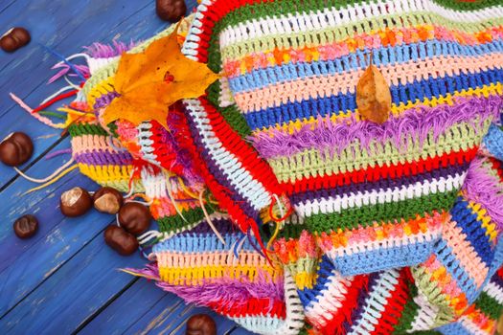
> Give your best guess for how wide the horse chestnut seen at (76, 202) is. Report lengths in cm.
3.0
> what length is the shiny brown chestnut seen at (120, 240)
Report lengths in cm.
3.4
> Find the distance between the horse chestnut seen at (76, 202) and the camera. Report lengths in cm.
78.9
